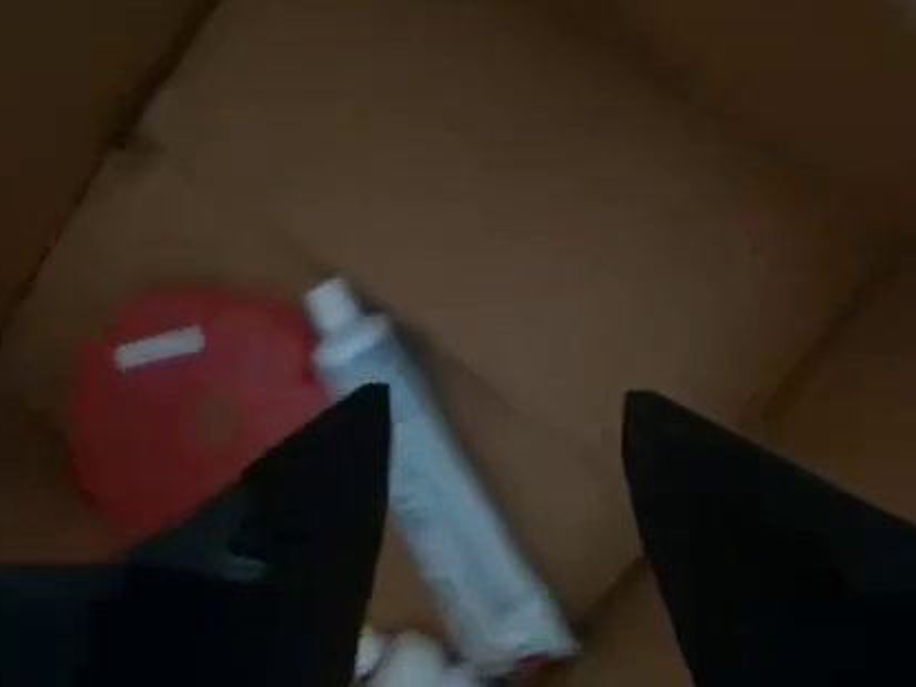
Query: If someone pokes the right side of the white tube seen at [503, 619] from the camera's perspective, does it slide closer or farther with respect to the red disc?
Result: Closer
Query: Printed on a clear overhead transparency and flipped over, which side of the white tube would the red disc show up on, left or right?
Result: Right
Query: Reading the photo row by row from the top, which of the white tube or the red disc would you reach first?
Result: The red disc
